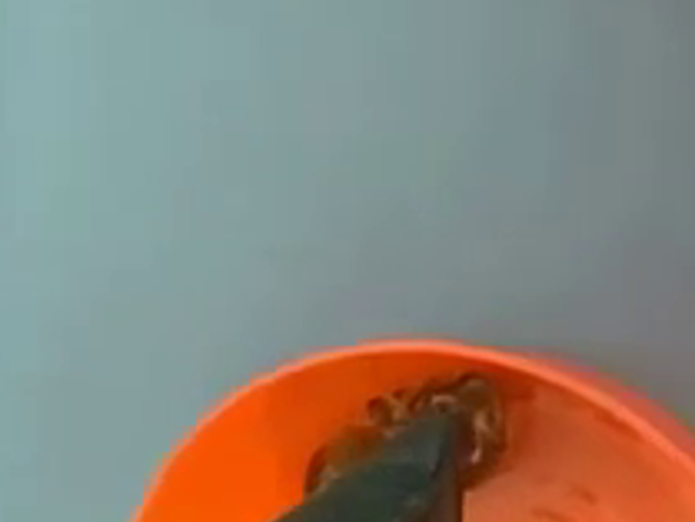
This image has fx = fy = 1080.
how far away is the point at column 101, row 161 from the camera in this shot
(1) 240 mm
(2) 451 mm
=> 1
Report the depth value at the point at column 483, row 290.
(1) 326 mm
(2) 202 mm
(3) 528 mm
(4) 853 mm
=> 2
What's the depth of the point at column 437, row 254 in this frame?
(1) 206 mm
(2) 141 mm
=> 1
The point at column 350, row 147 is how far from the camera?
(1) 213 mm
(2) 76 mm
(3) 127 mm
=> 1
Along the viewing direction, how far away is the point at column 517, row 304?
(1) 199 mm
(2) 111 mm
=> 1
